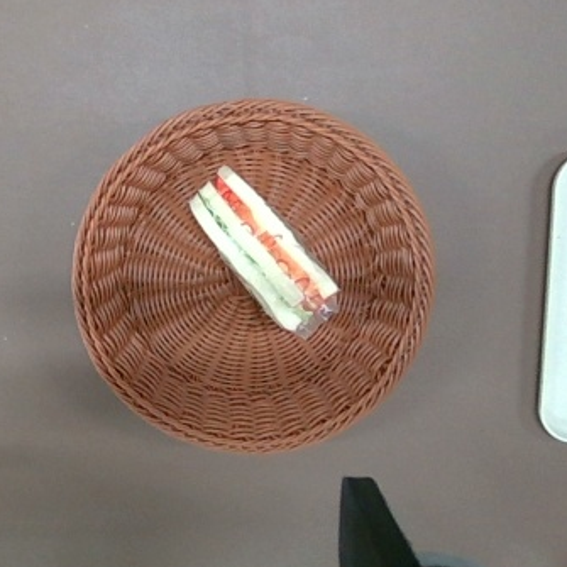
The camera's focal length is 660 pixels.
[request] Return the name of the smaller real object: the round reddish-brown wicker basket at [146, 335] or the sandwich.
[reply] The sandwich
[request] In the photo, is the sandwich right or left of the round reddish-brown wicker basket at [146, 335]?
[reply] Right
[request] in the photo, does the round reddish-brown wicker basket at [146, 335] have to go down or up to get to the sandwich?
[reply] Up
